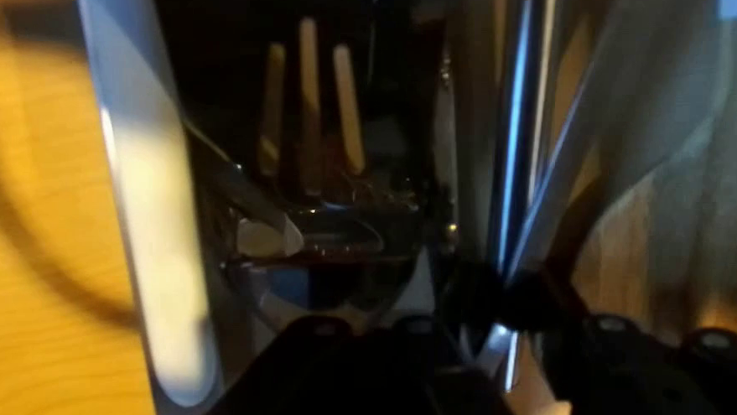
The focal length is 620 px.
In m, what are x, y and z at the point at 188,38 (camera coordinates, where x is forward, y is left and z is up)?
(0.152, 0.044, 0.041)

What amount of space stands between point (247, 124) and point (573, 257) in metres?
0.10

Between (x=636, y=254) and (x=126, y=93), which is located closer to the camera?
(x=126, y=93)

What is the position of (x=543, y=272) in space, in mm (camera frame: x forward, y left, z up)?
(154, -44, -16)

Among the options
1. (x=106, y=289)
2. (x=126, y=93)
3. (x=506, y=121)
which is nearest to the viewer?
(x=126, y=93)

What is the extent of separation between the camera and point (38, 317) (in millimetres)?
170

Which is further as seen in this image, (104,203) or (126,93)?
(104,203)

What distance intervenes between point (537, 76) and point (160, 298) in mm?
96

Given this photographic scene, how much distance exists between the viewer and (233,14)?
153 millimetres

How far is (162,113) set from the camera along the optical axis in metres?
0.12

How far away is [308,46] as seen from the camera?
157 mm

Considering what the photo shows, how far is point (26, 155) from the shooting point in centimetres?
15.8

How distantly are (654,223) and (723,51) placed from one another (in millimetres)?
48

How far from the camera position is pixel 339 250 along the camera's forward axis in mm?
165

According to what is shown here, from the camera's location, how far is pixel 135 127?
0.11 metres

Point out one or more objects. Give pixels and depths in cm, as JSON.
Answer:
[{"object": "silver fish slice", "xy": [330, 101], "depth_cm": 16.0}]

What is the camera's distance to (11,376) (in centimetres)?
17.4

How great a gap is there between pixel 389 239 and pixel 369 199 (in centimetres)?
1.2
